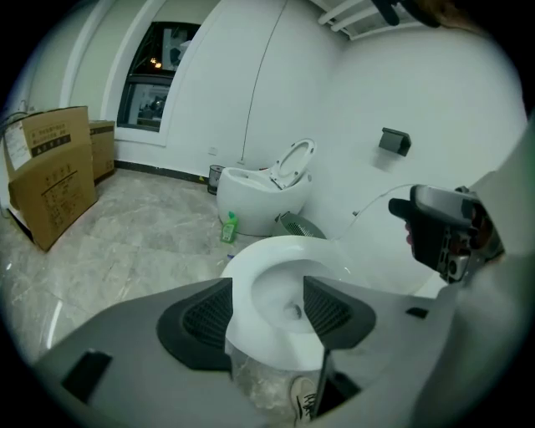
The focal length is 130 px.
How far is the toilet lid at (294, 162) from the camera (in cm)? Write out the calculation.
Physical span ≈ 40.8 cm
Edge pixels: (275, 183), (314, 142)
Span in pixels = √((314 - 275)² + (183 - 142)²) = 57 px
Depth = focal length × physical span / span in pixels = 130 × 40.8 / 57 = 93.1 cm
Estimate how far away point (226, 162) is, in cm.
134.0
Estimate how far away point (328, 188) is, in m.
1.003
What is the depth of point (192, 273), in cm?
54.6
